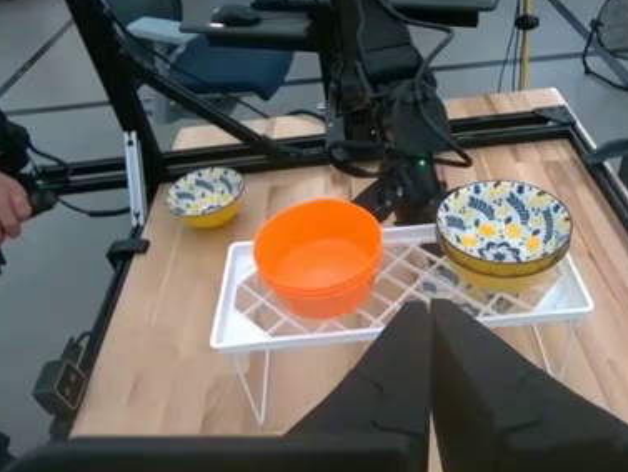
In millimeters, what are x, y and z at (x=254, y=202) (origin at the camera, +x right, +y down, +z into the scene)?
(-94, -54, 896)

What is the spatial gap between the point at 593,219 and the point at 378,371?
2.575 feet

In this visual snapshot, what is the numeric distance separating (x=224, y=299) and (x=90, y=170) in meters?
0.58

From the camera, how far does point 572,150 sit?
0.87 meters

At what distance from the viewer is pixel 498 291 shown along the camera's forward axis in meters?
0.46

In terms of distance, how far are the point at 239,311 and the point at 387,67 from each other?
0.31m

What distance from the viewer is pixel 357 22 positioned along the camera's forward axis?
2.024ft

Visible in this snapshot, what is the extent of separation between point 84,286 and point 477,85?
2045 millimetres

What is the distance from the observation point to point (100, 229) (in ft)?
7.57

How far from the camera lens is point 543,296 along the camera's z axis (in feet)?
1.55

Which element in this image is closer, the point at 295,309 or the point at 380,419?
the point at 380,419

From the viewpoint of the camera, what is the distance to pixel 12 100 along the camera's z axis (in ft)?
10.86

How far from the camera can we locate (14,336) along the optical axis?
6.358 feet

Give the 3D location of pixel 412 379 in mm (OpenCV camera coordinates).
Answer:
(13, 19, 70)

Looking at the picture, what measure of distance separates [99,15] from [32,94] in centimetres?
293.6

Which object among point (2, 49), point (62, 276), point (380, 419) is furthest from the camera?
point (2, 49)

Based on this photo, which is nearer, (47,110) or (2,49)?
(47,110)

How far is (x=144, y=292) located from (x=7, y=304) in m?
1.55

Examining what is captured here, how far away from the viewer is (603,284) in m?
0.66

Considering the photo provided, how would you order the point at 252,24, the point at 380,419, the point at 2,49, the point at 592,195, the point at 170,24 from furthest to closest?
the point at 2,49, the point at 170,24, the point at 252,24, the point at 592,195, the point at 380,419

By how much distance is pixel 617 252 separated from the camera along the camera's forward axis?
2.277 feet

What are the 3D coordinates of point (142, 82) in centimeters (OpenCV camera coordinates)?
(-26.2, -23.7, 87.0)
